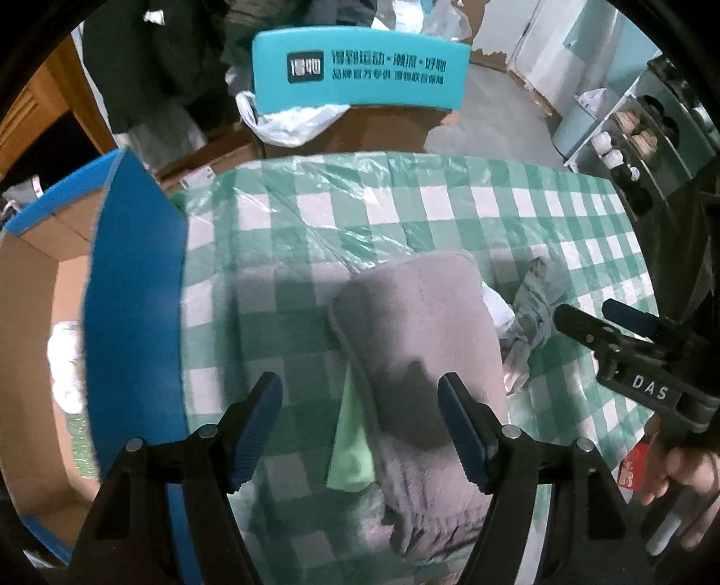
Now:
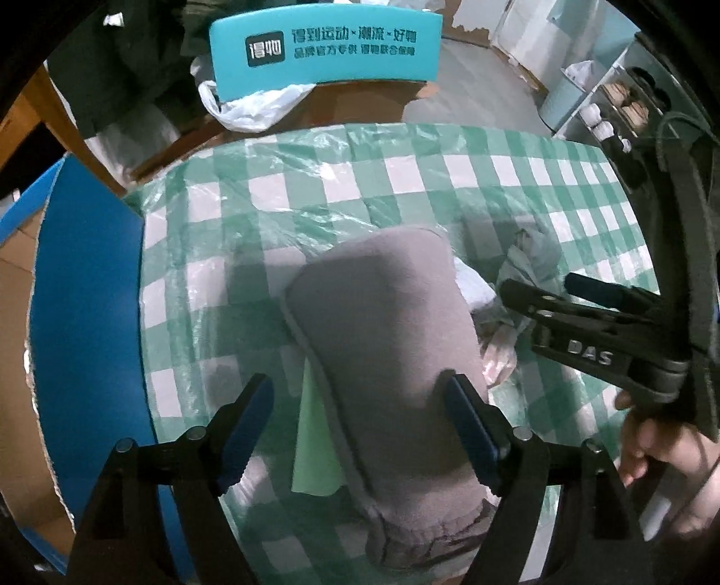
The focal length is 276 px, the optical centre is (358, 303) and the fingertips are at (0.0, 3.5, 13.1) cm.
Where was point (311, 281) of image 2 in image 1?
[356, 294]
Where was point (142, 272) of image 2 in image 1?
[185, 272]
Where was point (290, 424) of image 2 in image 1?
[329, 424]
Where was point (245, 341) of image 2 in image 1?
[291, 345]
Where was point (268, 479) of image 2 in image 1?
[304, 474]
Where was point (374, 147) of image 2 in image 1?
[411, 175]
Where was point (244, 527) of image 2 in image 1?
[275, 521]
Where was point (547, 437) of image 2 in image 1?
[550, 441]
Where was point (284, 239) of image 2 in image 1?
[330, 254]
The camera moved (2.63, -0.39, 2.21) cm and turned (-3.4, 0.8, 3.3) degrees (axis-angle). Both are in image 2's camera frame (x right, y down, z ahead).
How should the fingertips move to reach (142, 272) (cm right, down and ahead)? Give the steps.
In image 1: (185, 272)
Lens distortion: too large to triangulate
Estimated depth ≈ 17.7 cm
Right of the camera ≈ -18.0 cm
Down from the camera ≈ -2.6 cm
From the fingertips = (right, down, depth) - fingertips = (-18.0, -2.6, 17.7) - (0.0, 3.5, 13.1) = (-18.0, -6.1, 4.6) cm
Would the fingertips close on that exact spot? no
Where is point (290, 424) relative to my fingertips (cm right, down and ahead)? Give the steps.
In image 1: (329, 424)
Lens distortion: too large to triangulate
Estimated depth ≈ 16.5 cm
Right of the camera ≈ -4.4 cm
Down from the camera ≈ 7.9 cm
From the fingertips = (right, down, depth) - fingertips = (-4.4, 7.9, 16.5) - (0.0, 3.5, 13.1) = (-4.4, 4.4, 3.4) cm
Would the fingertips close on that exact spot? no
